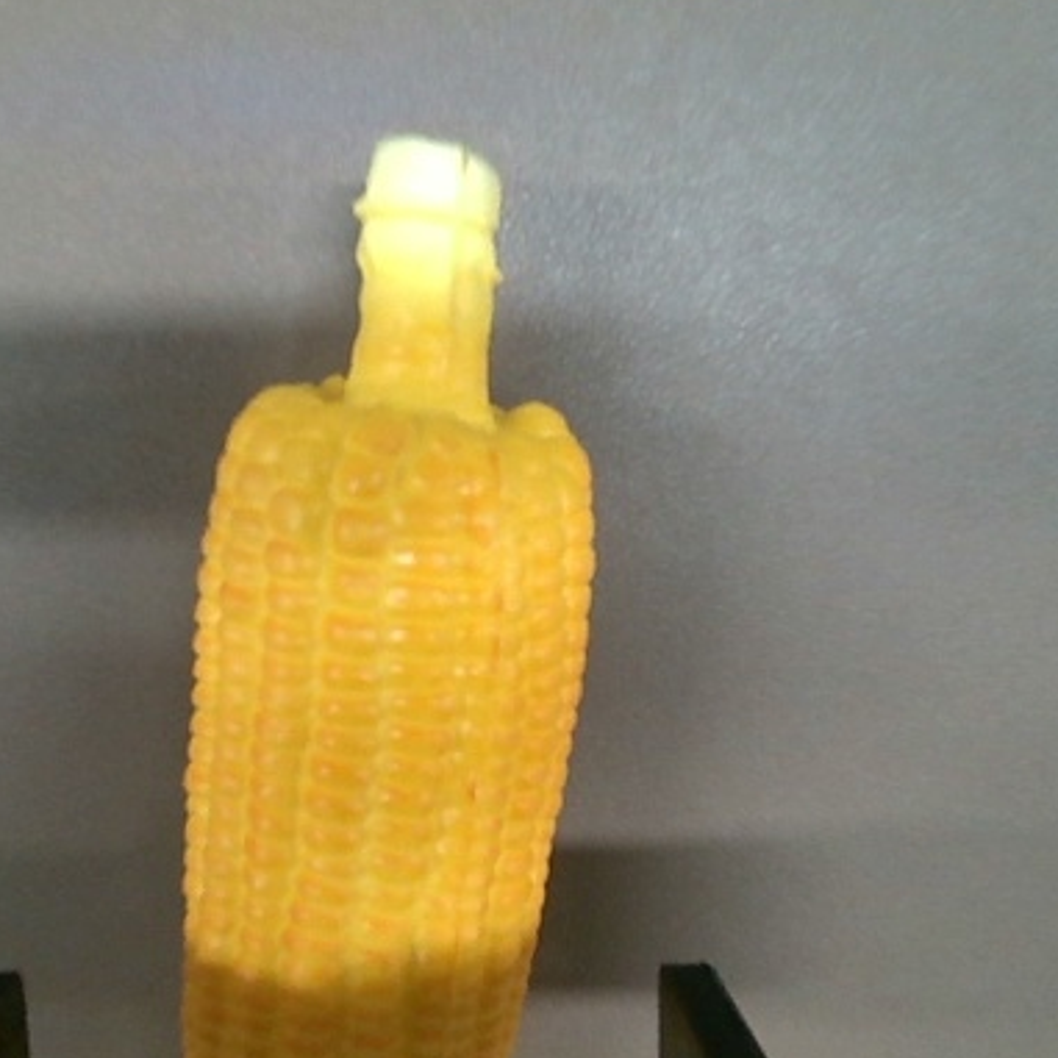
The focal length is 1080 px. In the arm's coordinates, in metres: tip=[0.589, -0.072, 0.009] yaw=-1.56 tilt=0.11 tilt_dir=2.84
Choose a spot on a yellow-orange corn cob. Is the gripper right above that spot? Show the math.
Yellow-orange corn cob: pixel (387, 840)
Spot straight below the gripper: (346, 981)
Offset right in the picture ≈ 0.008 m
Offset up in the picture ≈ 0.041 m
Picture right, in the arm's axes = (cos(yaw), sin(yaw)) = (cos(-1.56), sin(-1.56)) = (0.011, -1.000)
Picture up, in the arm's axes = (-sin(yaw), cos(yaw)) = (1.000, 0.011)
Move = offset right × picture right + offset up × picture up = 0.008 × (0.011, -1.000) + 0.041 × (1.000, 0.011) = (0.041, -0.008) m
Target = tip + move = (0.589, -0.072) + (0.041, -0.008) = (0.630, -0.080) m
Length of the move = √(0.041² + (-0.008)²) = 0.042 m
Lined up (within 0.02 m)? 0.042 ≥ 0.02, so no
